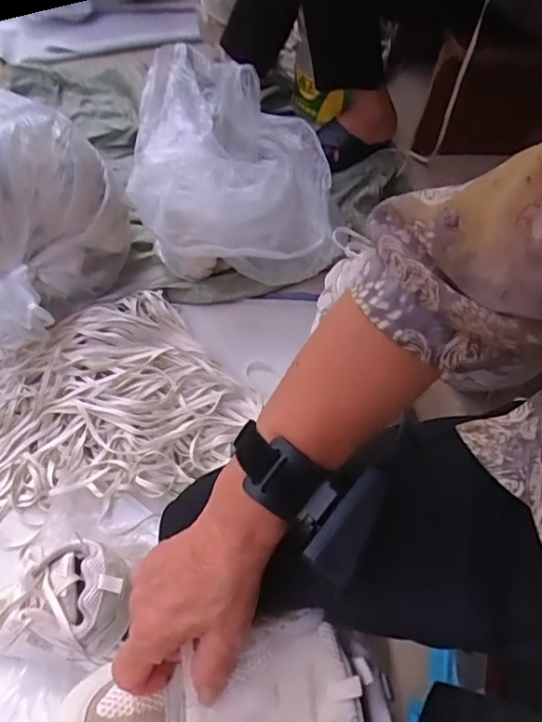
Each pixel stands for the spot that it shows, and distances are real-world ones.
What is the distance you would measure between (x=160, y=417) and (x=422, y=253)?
595 millimetres

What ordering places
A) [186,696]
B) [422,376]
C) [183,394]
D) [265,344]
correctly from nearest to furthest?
1. [422,376]
2. [186,696]
3. [183,394]
4. [265,344]

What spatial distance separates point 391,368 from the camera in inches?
11.48

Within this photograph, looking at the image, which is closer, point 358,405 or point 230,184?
point 358,405

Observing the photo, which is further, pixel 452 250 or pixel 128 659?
pixel 128 659

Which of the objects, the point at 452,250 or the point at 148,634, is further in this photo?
the point at 148,634

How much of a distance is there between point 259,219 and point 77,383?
0.407 m

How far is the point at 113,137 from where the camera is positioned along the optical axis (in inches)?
48.55

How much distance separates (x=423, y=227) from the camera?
0.270 meters

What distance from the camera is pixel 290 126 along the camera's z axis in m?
1.063

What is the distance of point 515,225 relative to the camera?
241 mm

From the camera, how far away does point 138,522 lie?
0.773m

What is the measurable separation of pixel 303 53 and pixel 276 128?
26.3cm

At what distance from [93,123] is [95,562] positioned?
3.286 feet

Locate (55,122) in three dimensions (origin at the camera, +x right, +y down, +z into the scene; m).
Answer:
(-0.344, -0.381, 0.866)

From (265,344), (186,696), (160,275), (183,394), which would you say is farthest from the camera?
(160,275)

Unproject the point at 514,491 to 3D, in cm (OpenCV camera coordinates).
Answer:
(15.3, 8.2, 34.0)

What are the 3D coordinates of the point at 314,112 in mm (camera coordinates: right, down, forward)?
(103, -591, 1289)

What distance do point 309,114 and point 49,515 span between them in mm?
1058

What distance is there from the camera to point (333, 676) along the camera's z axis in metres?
0.345

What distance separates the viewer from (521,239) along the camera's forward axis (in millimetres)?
239

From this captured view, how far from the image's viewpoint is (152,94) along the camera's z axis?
100.8 cm

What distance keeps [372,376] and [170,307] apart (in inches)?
28.13
